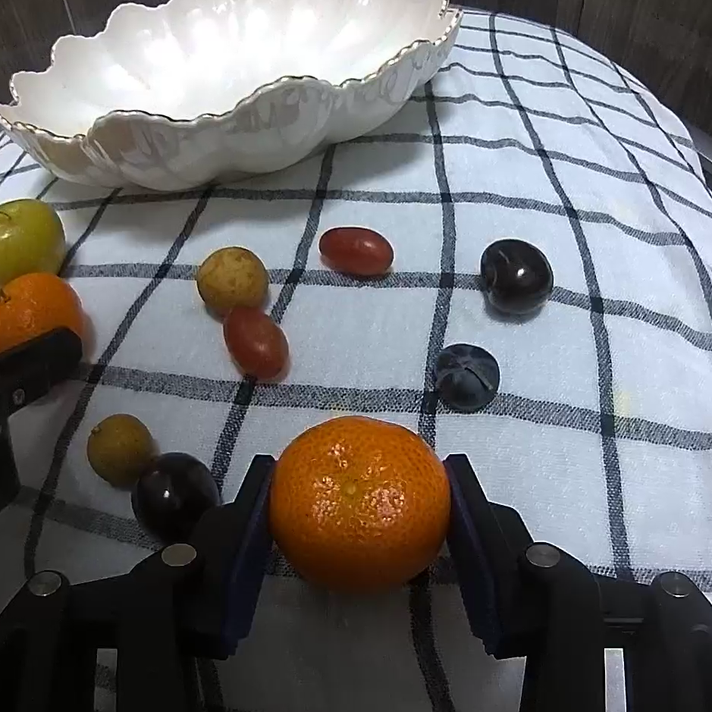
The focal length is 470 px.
Prompt: Next, the distance between the cloth at [666, 421] and the white scalloped bowl at [215, 83]. No need to be exact. Spell it out.
Response: Thirty-four centimetres.

Prompt: Is the blueberry at [468, 370]'s width under 4.7 centimetres? (Y/N)
Response: Y.

Prompt: How far off is the green apple at [17, 236] from the blueberry at [468, 370]? No need to be exact. Spell it out.
Response: Nineteen centimetres.

Prompt: Estimate depth: the cloth. No need to be exact. Spell it out.
Response: Fourteen centimetres.

